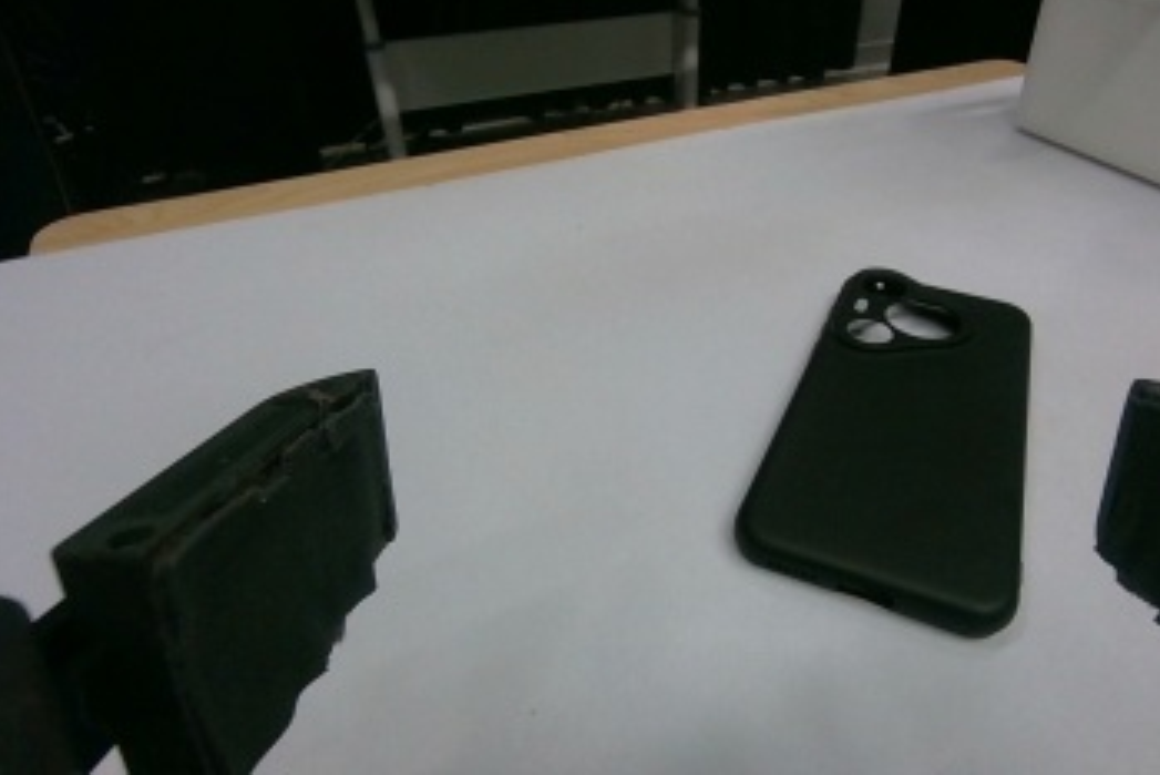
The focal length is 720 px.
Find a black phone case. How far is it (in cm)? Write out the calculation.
Position in the image: (882, 507)
Opposite edges: (792, 402), (1021, 482)
Size in the image = √((1021 - 792)² + (482 - 402)²) = 243 px
True size ≈ 7.4 cm
Distance from the camera = focal length · true size / size in the image = 720 · 7.4 / 243 = 21.9 cm
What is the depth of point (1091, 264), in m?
0.346
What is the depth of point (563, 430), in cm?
24.6
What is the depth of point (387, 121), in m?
1.568
